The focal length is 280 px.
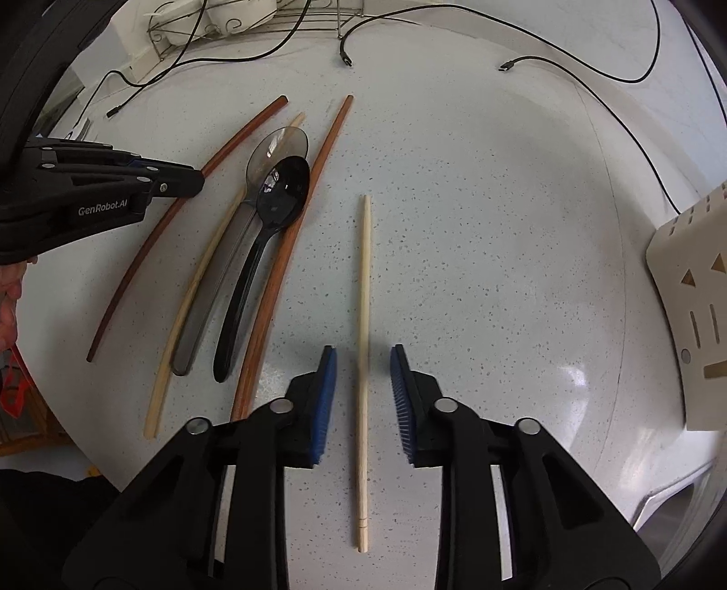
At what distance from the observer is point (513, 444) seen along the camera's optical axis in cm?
6.1

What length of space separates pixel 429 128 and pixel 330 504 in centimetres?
24.0

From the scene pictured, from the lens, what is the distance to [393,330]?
0.14m

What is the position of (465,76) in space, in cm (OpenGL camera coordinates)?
(9.8, 19.9, -19.4)

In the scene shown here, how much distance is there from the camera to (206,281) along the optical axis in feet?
0.45

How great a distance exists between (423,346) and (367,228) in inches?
2.70

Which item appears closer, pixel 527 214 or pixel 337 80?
pixel 527 214

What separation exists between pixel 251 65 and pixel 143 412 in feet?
1.05

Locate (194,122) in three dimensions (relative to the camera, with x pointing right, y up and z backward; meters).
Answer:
(-0.146, 0.144, -0.181)

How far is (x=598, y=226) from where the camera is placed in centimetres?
15.2

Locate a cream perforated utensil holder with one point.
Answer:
(690, 318)

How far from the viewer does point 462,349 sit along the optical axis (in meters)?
0.13

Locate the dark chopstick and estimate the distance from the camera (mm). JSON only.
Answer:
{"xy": [245, 132], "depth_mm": 170}

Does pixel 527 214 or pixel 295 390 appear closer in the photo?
pixel 295 390

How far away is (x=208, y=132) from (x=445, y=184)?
7.37 inches

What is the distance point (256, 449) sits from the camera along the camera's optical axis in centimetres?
5.9

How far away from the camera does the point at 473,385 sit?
0.13m

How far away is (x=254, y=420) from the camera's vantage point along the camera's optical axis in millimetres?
69

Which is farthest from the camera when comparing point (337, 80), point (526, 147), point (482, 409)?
point (337, 80)
